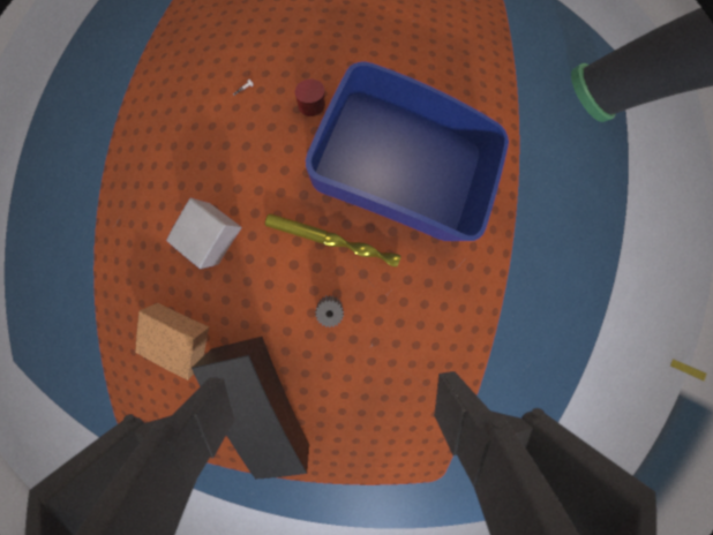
| depth of the box located at (257,409) (millimetres) | 190 |
| the cube located at (203,233) range from camera (millimetres) | 180 |
| depth reading for the tray located at (408,153) (millimetres) | 223 |
| measured depth of the point at (167,208) (millimetres) | 211 |
